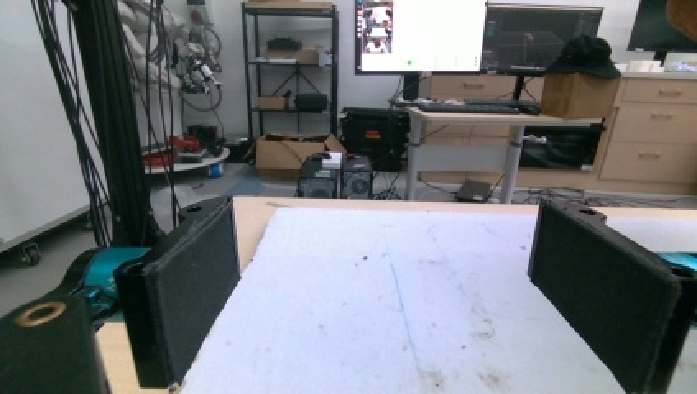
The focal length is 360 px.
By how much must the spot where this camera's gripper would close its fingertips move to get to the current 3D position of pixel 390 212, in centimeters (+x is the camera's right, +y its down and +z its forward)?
(4.4, 1.2, 34.9)

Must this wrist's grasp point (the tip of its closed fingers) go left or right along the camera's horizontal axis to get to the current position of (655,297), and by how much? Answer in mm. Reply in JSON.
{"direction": "right", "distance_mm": 44}

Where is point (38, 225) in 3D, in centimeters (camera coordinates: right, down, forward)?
(-144.6, 13.3, 165.0)

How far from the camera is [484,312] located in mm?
274

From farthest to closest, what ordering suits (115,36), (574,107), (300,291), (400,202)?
(574,107) → (115,36) → (400,202) → (300,291)

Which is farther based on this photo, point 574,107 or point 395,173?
point 395,173

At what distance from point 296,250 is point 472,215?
0.24 meters

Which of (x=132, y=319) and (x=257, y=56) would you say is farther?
(x=257, y=56)

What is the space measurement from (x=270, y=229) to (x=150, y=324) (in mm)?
347

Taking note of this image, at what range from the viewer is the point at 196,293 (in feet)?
0.25

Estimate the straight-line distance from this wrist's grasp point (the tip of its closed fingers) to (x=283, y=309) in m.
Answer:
0.18

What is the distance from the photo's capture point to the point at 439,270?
0.33 meters

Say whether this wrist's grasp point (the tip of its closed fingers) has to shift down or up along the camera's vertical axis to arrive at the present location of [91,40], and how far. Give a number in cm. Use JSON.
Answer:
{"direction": "up", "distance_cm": 43.9}

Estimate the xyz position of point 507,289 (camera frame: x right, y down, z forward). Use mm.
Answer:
(136, 79, 305)

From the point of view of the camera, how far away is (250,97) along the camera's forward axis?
3178mm

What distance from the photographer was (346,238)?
15.20 inches

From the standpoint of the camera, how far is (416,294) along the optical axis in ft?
0.96

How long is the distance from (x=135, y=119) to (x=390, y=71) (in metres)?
1.12

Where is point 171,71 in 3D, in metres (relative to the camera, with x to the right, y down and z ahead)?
(-1.249, -0.889, 2.503)

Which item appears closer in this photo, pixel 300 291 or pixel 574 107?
pixel 300 291

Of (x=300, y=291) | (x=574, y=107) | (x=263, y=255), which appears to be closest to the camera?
(x=300, y=291)

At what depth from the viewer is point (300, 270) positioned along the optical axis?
12.72 inches

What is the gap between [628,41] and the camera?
272.6 cm

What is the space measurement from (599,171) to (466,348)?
306.9cm

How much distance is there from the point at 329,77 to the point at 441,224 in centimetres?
299.6

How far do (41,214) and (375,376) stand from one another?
2063 mm

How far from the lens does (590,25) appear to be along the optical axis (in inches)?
67.22
